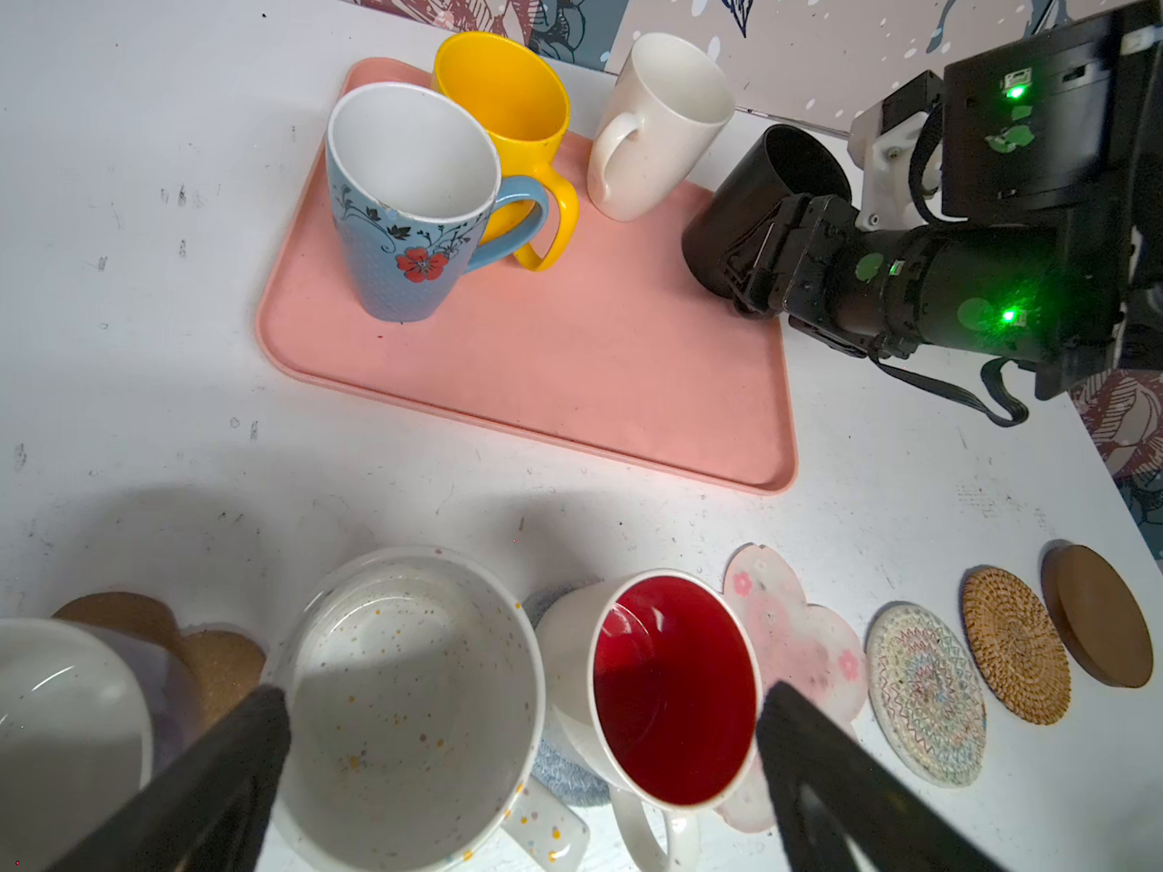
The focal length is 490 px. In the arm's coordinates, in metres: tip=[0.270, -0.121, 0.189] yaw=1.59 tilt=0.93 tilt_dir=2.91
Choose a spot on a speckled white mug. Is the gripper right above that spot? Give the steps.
Speckled white mug: at (408, 676)
Where the gripper would land: (408, 684)
Offset right in the picture ~ 0.000 m
Offset up in the picture ~ 0.003 m
Picture right, in the arm's axes = (cos(yaw), sin(yaw)) = (cos(1.59), sin(1.59)) = (-0.019, 1.000)
Picture up, in the arm's axes = (-sin(yaw), cos(yaw)) = (-1.000, -0.019)
Move = offset right * picture right + offset up * picture up = 0.000 * (-0.019, 1.000) + 0.003 * (-1.000, -0.019) = (-0.003, 0.000) m
New position = tip + move = (0.270, -0.121) + (-0.003, 0.000) = (0.267, -0.121) m
Distance to move = sqrt((-0.003)**2 + 0.000**2) = 0.003 m
Lined up (within 0.02 m)? 0.003 < 0.02, so yes
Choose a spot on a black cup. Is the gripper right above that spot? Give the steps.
Black cup: at (748, 201)
Where the gripper would land: (408, 684)
Offset right in the picture ~ 0.212 m
Offset up in the picture ~ 0.292 m
Picture right, in the arm's axes = (cos(yaw), sin(yaw)) = (cos(1.59), sin(1.59)) = (-0.019, 1.000)
Picture up, in the arm's axes = (-sin(yaw), cos(yaw)) = (-1.000, -0.019)
Move = offset right * picture right + offset up * picture up = 0.212 * (-0.019, 1.000) + 0.292 * (-1.000, -0.019) = (-0.296, 0.206) m
New position = tip + move = (0.270, -0.121) + (-0.296, 0.206) = (-0.026, 0.085) m
Distance to move = sqrt((-0.296)**2 + 0.206**2) = 0.361 m
Lined up (within 0.02 m)? 0.361 >= 0.02, so no
